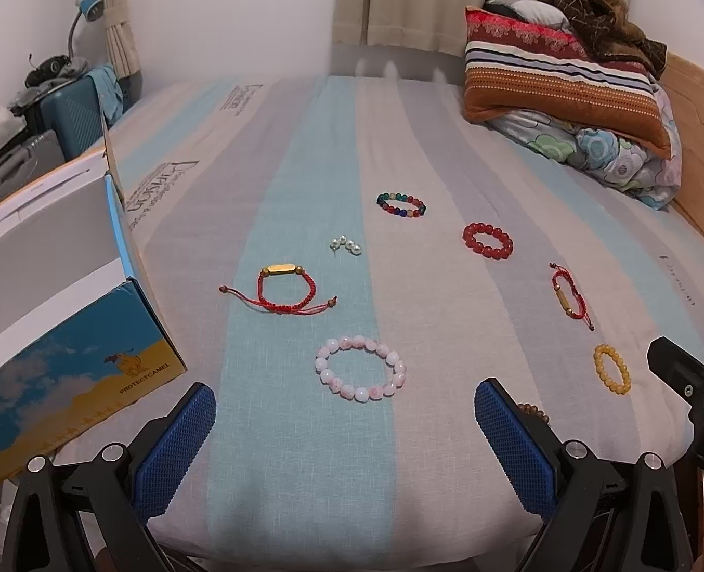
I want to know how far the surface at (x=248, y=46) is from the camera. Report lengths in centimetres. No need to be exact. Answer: Its depth is about 94 cm.
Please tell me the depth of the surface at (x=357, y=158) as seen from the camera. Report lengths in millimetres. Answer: 583 mm or so.
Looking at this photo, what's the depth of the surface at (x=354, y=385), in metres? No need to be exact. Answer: About 0.26 m.
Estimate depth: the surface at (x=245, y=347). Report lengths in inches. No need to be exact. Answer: Roughly 11 in from the viewpoint.
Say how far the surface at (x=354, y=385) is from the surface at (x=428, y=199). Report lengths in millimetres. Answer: Best guess: 332 mm.
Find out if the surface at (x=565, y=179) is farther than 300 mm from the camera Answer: Yes.
